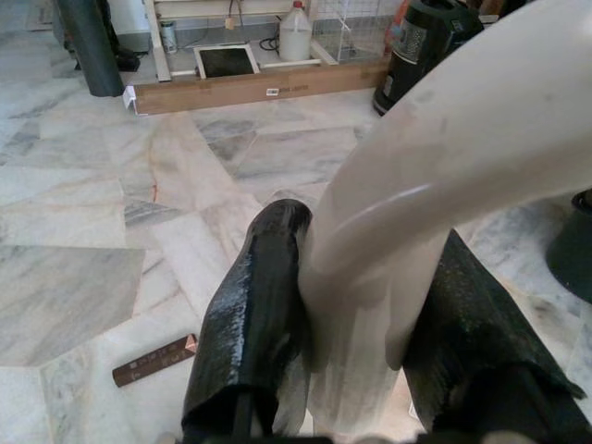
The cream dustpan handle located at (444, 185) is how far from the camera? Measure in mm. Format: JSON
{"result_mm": 62}
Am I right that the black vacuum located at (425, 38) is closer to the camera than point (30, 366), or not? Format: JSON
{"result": false}
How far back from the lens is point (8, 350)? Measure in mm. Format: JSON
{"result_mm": 773}
